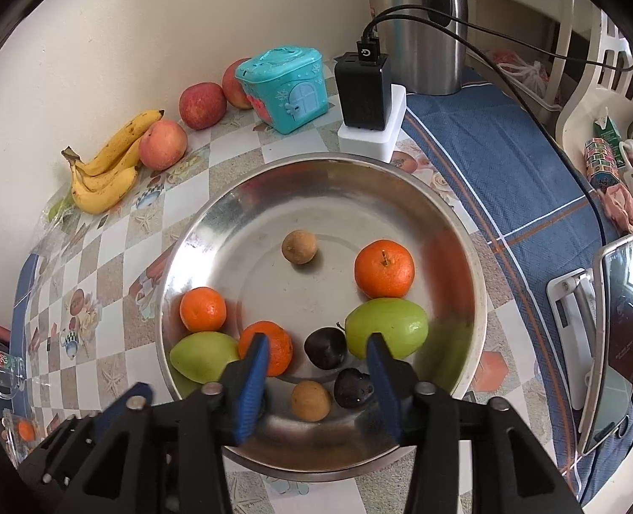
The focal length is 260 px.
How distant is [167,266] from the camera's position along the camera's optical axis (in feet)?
0.62

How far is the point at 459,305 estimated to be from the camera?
0.14 meters

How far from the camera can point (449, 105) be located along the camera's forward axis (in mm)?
252

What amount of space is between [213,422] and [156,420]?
0.069ft

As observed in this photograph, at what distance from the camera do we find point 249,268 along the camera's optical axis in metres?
0.21

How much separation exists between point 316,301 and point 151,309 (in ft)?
0.54

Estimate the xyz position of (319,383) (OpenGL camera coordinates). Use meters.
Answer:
(0.002, -0.079, -0.148)

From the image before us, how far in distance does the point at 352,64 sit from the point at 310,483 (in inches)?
12.04

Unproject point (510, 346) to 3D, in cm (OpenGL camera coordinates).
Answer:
(13.7, -6.1, -13.7)

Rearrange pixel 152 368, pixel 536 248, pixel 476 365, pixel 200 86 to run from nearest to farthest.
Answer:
pixel 476 365 < pixel 536 248 < pixel 152 368 < pixel 200 86

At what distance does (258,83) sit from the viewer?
20.7 cm

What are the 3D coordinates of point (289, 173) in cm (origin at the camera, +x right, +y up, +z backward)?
(-2.2, 7.0, -20.9)

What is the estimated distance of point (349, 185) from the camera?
203mm

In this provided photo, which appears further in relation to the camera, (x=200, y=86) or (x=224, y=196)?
(x=200, y=86)

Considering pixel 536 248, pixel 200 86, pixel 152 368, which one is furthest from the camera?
pixel 200 86

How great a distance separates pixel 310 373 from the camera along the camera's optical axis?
163mm

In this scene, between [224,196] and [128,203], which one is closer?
[224,196]

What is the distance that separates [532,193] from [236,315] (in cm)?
29.2

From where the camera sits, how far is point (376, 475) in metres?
0.12

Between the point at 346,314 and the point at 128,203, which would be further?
the point at 128,203

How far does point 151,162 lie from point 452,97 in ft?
1.32

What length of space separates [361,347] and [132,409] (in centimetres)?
11.8

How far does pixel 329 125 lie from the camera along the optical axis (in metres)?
0.27
